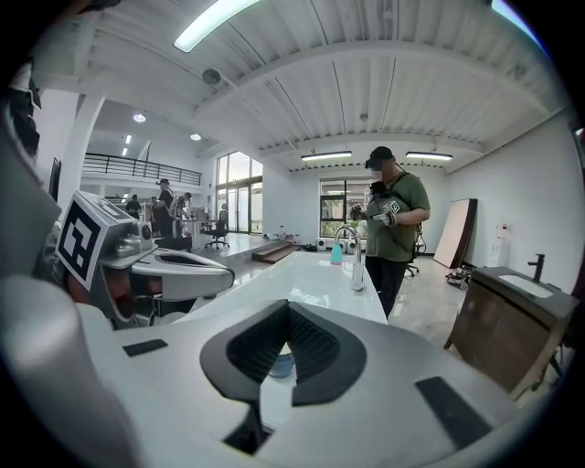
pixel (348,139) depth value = 2.35 metres.
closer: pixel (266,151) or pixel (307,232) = Pixel (266,151).
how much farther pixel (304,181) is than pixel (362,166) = 0.80 metres.
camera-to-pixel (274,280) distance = 0.66 metres.
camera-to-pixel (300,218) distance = 4.91 metres.
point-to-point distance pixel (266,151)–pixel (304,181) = 1.97 metres.
